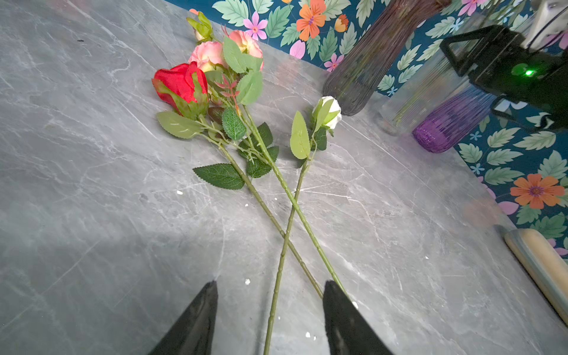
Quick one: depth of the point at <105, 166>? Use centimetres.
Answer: 18.3 cm
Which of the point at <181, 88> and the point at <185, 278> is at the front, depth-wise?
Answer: the point at <185, 278>
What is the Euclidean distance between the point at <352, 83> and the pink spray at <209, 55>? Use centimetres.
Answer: 28.1 cm
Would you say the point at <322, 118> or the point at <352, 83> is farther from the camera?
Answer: the point at <352, 83>
